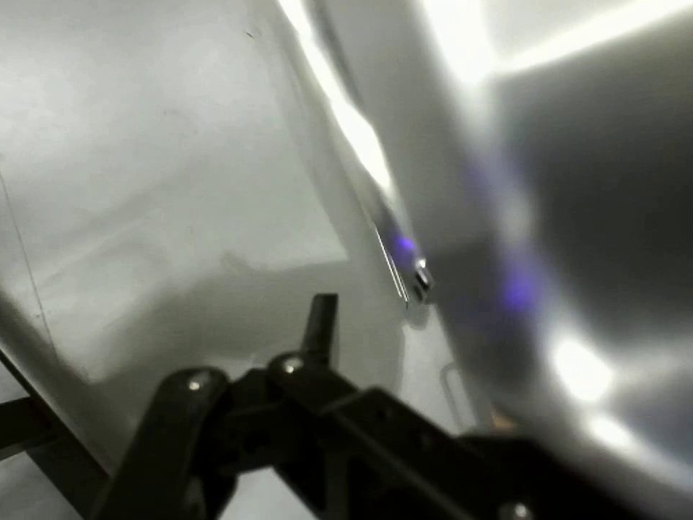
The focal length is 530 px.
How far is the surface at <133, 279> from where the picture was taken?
About 38.9 in.
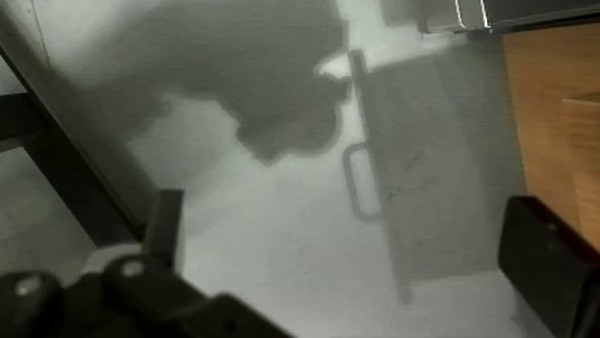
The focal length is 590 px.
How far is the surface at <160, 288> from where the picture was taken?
About 4.2 in.
